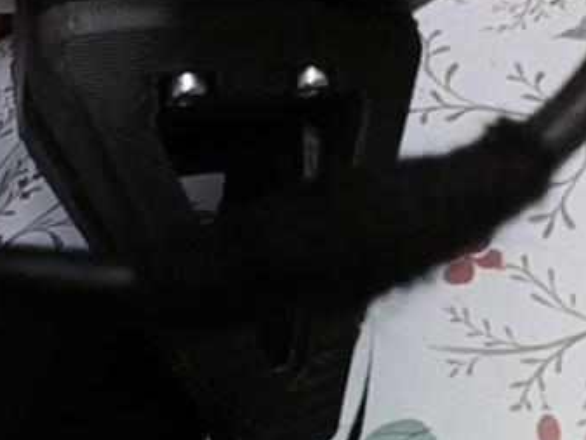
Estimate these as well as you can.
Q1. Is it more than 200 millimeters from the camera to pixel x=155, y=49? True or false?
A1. false

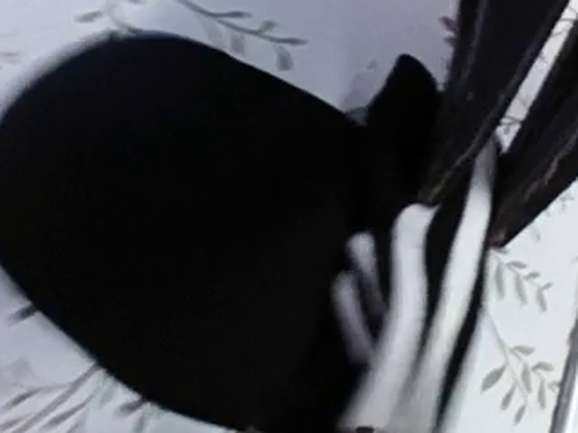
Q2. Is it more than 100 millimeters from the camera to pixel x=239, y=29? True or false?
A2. true

